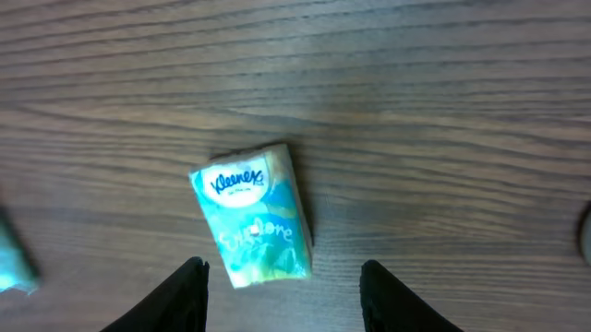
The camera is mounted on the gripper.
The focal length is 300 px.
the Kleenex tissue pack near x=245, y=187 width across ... 5.1 cm
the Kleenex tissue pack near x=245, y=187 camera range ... 15.4 cm
